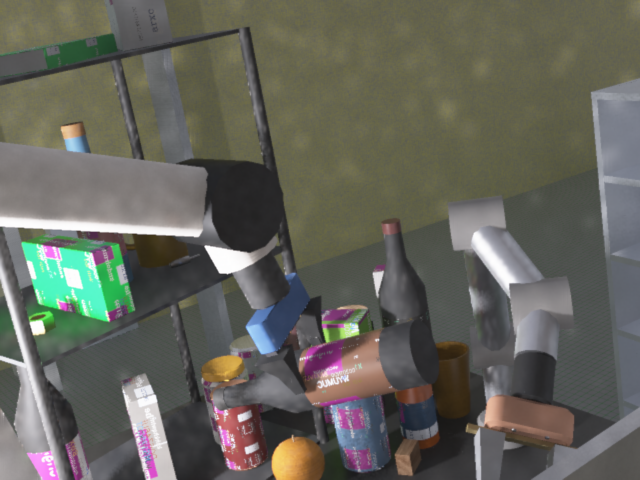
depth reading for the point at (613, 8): 5.40 metres
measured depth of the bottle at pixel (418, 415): 1.27 metres
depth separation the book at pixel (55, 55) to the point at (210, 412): 0.37 metres
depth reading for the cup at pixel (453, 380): 1.33 metres
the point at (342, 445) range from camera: 1.25 metres
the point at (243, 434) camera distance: 1.29 metres
